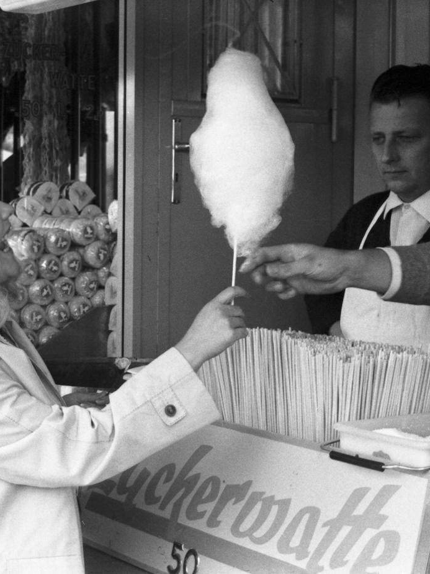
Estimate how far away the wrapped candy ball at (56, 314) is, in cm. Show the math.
Opposite edges: (58, 301), (58, 328)
Real span: about 8.9 cm
Span in the image = 328 - 301 = 27 px
Focal length: about 920 px
Distance from the camera = focal length * real span / span in the image = 920 * 8.9 / 27 = 303.3 cm
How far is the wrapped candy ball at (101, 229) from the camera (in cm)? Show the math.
Opposite edges: (100, 214), (107, 242)
Real span: about 9.9 cm
Span in the image = sqrt((107 - 100)^2 + (242 - 214)^2) = 29 px
Distance from the camera = focal length * real span / span in the image = 920 * 9.9 / 29 = 314.1 cm
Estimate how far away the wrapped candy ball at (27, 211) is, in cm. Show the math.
Opposite edges: (14, 200), (37, 218)
Real span: about 10.4 cm
Span in the image = sqrt((37 - 14)^2 + (218 - 200)^2) = 29 px
Distance from the camera = focal length * real span / span in the image = 920 * 10.4 / 29 = 329.9 cm
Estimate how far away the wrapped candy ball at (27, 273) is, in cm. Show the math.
Opposite edges: (26, 260), (26, 286)
Real span: about 8.7 cm
Span in the image = 286 - 260 = 26 px
Distance from the camera = focal length * real span / span in the image = 920 * 8.7 / 26 = 307.8 cm
